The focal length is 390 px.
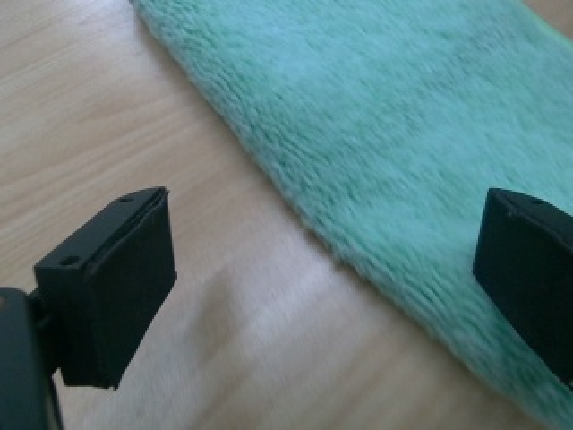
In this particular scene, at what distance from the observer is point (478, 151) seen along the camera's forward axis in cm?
12.6

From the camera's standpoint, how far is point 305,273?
123mm

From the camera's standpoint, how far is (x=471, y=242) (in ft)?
0.35

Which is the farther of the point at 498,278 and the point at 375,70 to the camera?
the point at 375,70

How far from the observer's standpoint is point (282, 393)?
0.11m

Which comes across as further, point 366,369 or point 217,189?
point 217,189

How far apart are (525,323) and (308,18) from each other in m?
0.14

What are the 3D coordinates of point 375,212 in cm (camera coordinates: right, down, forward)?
(2.9, -0.1, 12.7)

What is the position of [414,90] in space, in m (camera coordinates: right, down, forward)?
(0.048, -0.047, 0.145)

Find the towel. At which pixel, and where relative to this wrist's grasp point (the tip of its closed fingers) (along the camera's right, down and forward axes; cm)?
(423, 117), offset (3.5, -4.2, 2.4)

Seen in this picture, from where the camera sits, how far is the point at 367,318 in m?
0.12

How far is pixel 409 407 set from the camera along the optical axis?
0.343 ft

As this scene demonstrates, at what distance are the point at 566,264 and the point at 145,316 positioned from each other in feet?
0.28

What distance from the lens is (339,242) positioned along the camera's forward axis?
12.5 centimetres

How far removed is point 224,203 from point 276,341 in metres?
0.05

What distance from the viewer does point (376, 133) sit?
140 mm

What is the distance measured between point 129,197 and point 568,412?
0.11 meters

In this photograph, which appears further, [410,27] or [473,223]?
[410,27]
